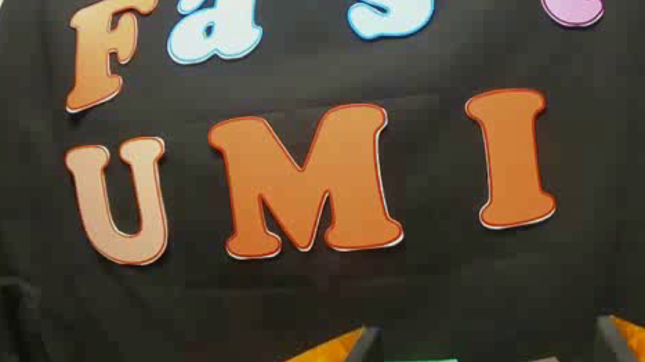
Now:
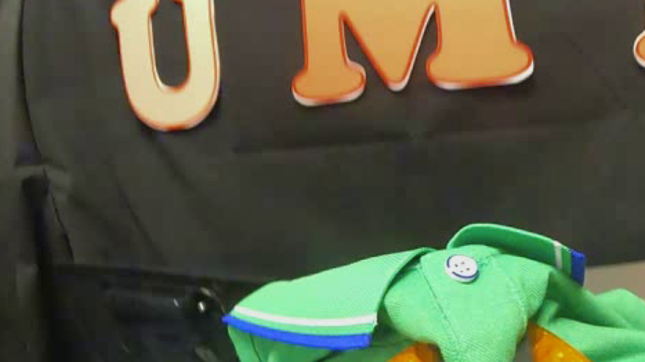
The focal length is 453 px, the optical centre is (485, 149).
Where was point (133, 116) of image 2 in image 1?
[92, 250]
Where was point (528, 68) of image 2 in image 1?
[399, 237]
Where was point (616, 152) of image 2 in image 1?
[469, 288]
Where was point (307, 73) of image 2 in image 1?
[236, 237]
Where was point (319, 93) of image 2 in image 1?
[247, 252]
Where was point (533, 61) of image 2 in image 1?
[403, 232]
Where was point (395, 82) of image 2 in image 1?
[303, 246]
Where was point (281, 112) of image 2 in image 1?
[217, 260]
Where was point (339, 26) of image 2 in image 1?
[258, 204]
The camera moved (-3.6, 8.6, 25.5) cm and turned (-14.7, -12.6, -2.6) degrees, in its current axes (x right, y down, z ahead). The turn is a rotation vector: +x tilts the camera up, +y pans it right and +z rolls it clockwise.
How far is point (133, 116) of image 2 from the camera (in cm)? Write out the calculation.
Same point in image 1: (92, 250)
Lens distortion: too large to triangulate
Depth ≈ 68.2 cm
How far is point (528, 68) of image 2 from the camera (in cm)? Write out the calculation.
Same point in image 1: (399, 237)
Lens distortion: too large to triangulate
Depth ≈ 61.0 cm
